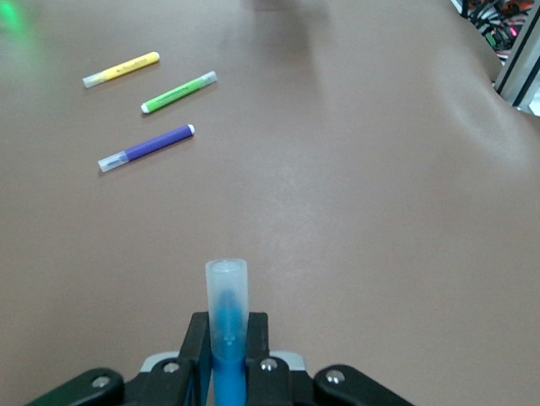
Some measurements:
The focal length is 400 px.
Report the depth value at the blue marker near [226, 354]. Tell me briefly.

In camera coordinates, the blue marker near [226, 354] has a depth of 5.8 inches.

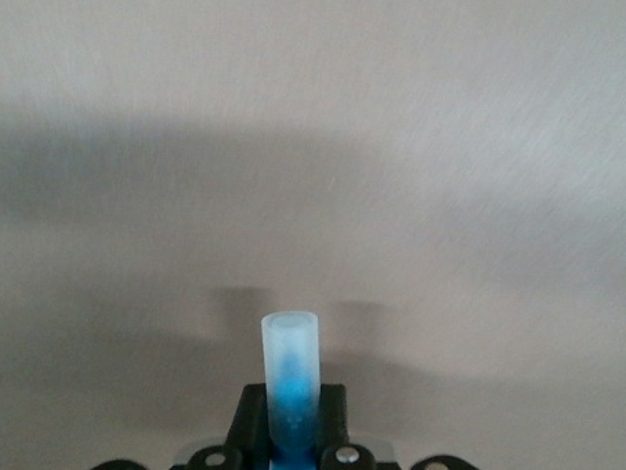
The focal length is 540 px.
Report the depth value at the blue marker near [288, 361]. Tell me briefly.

In camera coordinates, the blue marker near [288, 361] has a depth of 5.7 inches.

